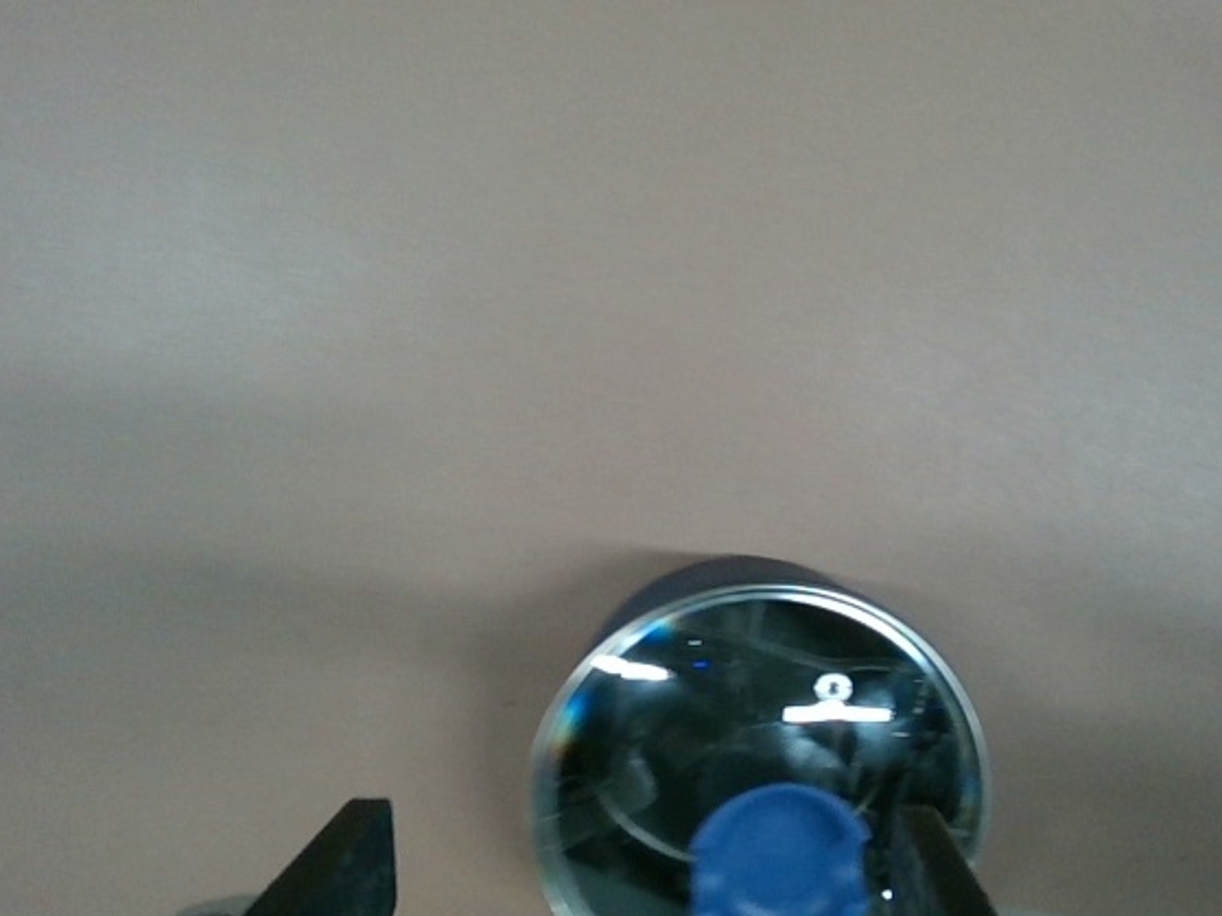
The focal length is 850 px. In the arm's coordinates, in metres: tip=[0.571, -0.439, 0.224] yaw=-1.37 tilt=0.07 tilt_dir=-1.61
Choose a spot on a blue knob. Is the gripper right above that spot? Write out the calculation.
Blue knob: pixel (777, 877)
Where the gripper would land: (642, 666)
Offset right in the image ≈ 0.041 m
Offset up in the image ≈ -0.059 m
Image right, in the arm's axes = (cos(yaw), sin(yaw)) = (cos(-1.37), sin(-1.37)) = (0.199, -0.980)
Image up, in the arm's axes = (-sin(yaw), cos(yaw)) = (0.980, 0.199)
Move = offset right · image right + offset up · image up = 0.041 · (0.199, -0.980) + (-0.059) · (0.980, 0.199) = (-0.050, -0.052) m
New position = tip + move = (0.571, -0.439) + (-0.050, -0.052) = (0.521, -0.491) m
Length of the move = √((-0.050)² + (-0.052)²) = 0.072 m
Lined up (within 0.02 m)? 0.072 ≥ 0.02, so no
